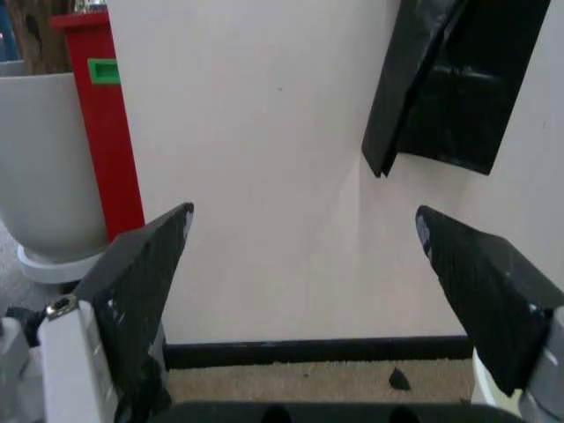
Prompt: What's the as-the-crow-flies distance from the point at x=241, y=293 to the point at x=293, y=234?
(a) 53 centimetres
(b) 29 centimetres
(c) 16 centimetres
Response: (c) 16 centimetres

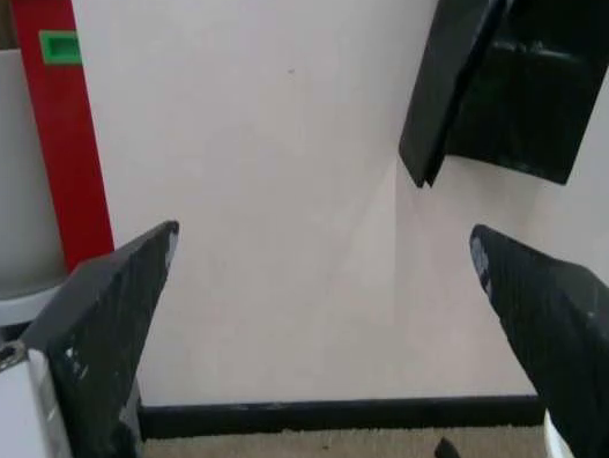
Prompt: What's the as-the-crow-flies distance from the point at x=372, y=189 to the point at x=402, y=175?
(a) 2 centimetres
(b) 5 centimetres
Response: (b) 5 centimetres

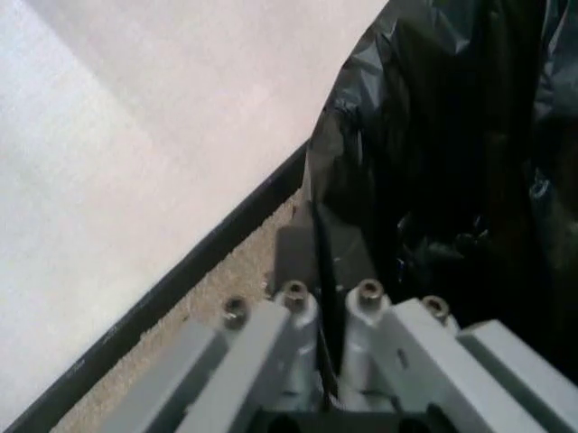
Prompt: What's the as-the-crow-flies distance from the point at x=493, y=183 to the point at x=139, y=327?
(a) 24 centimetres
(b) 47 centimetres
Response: (b) 47 centimetres

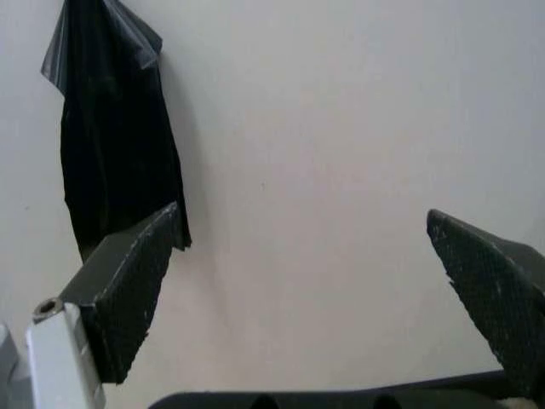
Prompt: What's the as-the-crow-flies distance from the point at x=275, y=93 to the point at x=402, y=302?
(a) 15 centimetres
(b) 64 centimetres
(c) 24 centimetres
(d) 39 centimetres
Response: (d) 39 centimetres

